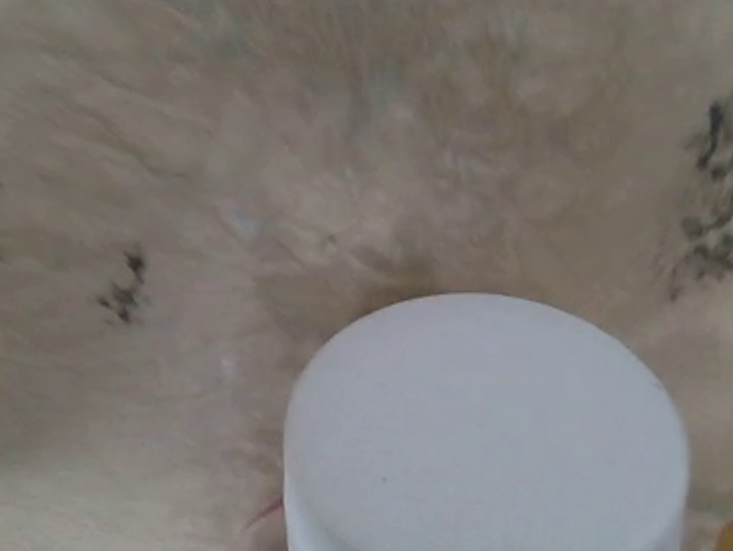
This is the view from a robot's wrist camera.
[request] camera to the white cap at (479, 493) distance pls
A. 3.6 cm
B. 7.4 cm
[reply] B.
[request] Measure how far the white cap at (479, 493) and the spot at (387, 507) are from each other.
[reply] 0.9 cm
[request] For my depth test, please say which of the spot at (195, 477) and the spot at (263, 175) is the farther object.
A. the spot at (263, 175)
B. the spot at (195, 477)
[reply] B.
[request] Estimate the distance from the camera to the spot at (583, 187).
A. 4.3 cm
B. 9.3 cm
C. 19.8 cm
D. 42.2 cm
[reply] B.
[request] The spot at (149, 347) — depth?
A. 2.4 cm
B. 4.7 cm
C. 19.0 cm
D. 9.5 cm
[reply] D.
[request] Say how far the spot at (663, 485) is from the spot at (149, 347).
A. 5.8 cm
B. 18.9 cm
C. 10.5 cm
D. 34.1 cm
[reply] A.
[request] What's the camera depth reading for the spot at (663, 485)?
A. 3.7 cm
B. 0.9 cm
C. 1.9 cm
D. 7.6 cm
[reply] D.
